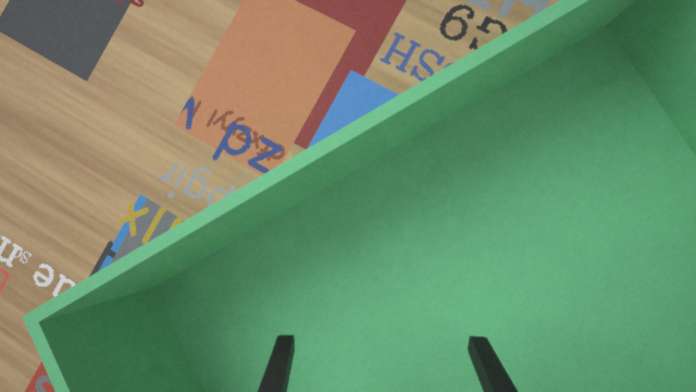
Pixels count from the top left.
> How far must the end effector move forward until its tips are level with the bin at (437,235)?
Roughly 0.062 metres.
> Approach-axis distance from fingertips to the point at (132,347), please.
Roughly 0.023 metres.
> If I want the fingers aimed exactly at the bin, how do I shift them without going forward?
0.033 metres to the right, then 0.011 metres up.
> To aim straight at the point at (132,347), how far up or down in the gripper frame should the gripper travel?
0.026 metres down.
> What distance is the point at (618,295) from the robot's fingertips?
Roughly 0.126 metres.
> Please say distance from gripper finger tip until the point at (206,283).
Roughly 0.109 metres.
